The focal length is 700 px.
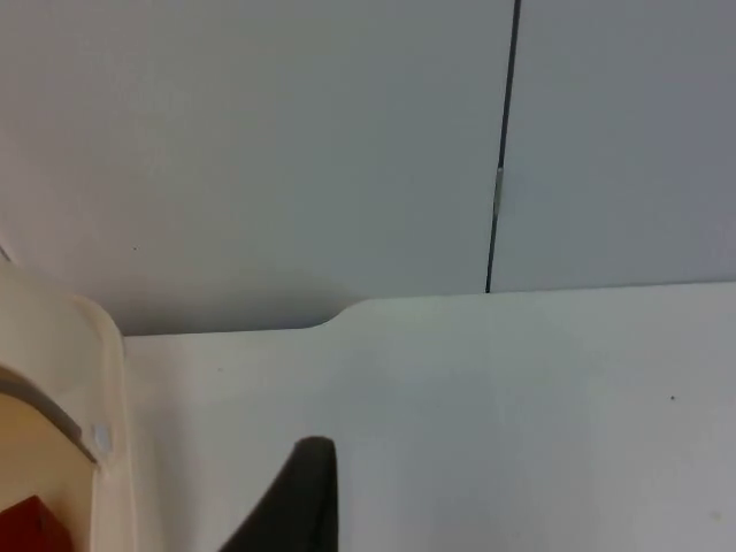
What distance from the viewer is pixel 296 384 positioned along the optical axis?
0.58 meters

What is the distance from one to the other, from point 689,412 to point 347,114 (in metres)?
0.34

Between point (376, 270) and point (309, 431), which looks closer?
point (309, 431)

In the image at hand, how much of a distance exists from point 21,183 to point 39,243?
0.07 meters

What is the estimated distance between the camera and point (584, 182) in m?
0.52

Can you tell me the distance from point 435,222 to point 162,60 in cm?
23.0

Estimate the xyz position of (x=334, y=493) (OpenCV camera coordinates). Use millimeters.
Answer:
(-5, 28, 99)

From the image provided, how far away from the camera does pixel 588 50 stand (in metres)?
0.43

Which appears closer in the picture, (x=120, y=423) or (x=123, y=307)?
(x=120, y=423)

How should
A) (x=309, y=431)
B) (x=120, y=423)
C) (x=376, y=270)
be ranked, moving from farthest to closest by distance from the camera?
(x=376, y=270)
(x=309, y=431)
(x=120, y=423)

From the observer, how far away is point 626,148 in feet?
1.61

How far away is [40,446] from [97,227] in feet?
0.57

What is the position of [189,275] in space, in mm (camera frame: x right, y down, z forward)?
(-152, -18, 600)

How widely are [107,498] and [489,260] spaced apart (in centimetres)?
34.8

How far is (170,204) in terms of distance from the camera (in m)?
0.53

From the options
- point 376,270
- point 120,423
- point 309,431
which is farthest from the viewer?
point 376,270

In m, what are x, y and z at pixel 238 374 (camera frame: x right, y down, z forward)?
(-0.108, 0.066, 0.589)

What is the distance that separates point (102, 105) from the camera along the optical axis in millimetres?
458

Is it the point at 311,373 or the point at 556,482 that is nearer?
the point at 556,482

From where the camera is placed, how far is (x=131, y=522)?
0.37 meters

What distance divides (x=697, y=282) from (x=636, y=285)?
0.05 meters

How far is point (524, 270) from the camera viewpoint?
23.59 inches

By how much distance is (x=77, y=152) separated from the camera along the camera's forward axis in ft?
1.61
